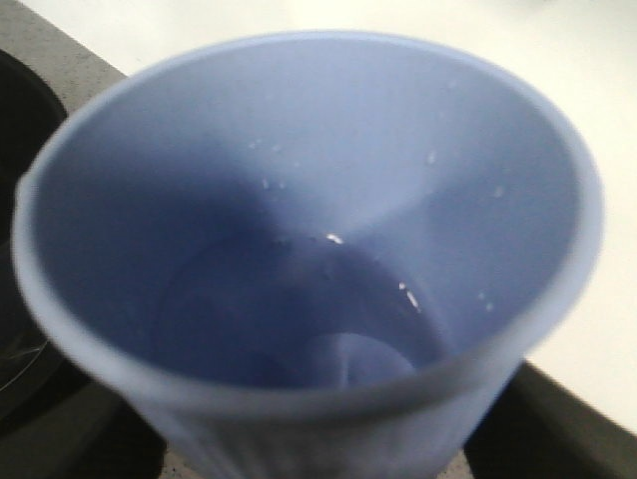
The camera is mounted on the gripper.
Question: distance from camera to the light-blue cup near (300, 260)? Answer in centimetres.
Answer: Estimated at 13.0 centimetres.

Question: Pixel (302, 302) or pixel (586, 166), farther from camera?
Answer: pixel (302, 302)

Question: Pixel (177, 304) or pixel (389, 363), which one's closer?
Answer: Pixel (177, 304) is in front.

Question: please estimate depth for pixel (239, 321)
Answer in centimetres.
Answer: That's 13.0 centimetres.

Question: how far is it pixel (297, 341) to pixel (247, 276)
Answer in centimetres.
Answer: Roughly 2.7 centimetres.

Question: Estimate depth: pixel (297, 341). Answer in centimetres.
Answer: 14.1 centimetres or so.

